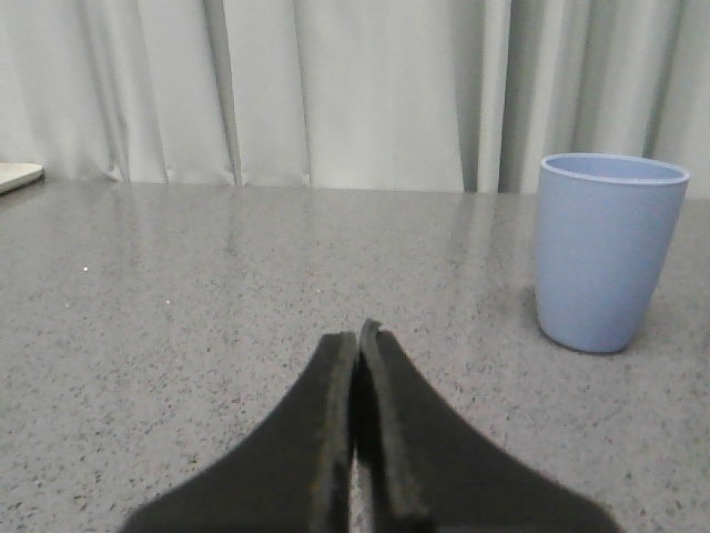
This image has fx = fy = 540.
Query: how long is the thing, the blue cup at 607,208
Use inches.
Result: Maybe 4.8 inches.
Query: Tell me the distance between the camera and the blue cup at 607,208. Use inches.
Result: The camera is 11.2 inches from the blue cup at 607,208.
